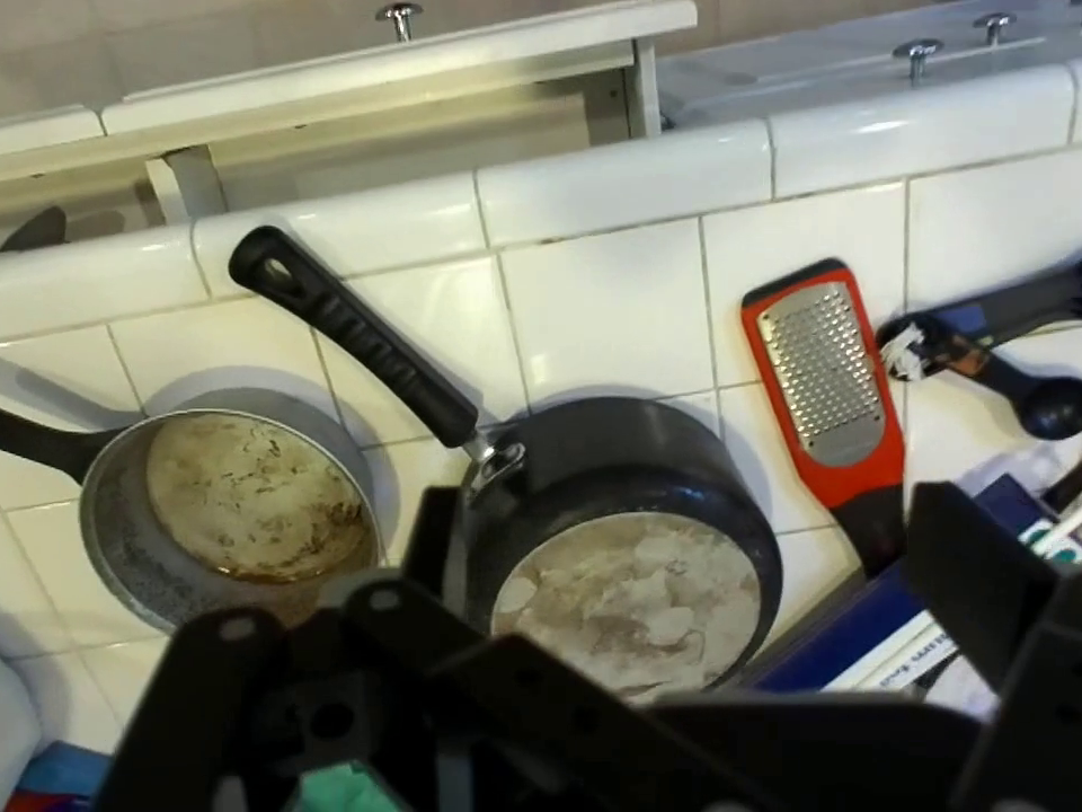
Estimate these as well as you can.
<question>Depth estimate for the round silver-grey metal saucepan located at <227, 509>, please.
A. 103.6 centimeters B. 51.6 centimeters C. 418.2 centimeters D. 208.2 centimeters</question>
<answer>B.</answer>
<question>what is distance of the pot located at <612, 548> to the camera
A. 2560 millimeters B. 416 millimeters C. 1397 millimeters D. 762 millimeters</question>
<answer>B.</answer>
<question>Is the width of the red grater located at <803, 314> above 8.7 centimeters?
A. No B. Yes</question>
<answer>A.</answer>
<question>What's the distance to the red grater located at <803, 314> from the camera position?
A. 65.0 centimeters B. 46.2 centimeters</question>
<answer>B.</answer>
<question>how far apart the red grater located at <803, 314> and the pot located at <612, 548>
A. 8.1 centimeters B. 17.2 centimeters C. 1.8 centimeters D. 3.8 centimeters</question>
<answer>B.</answer>
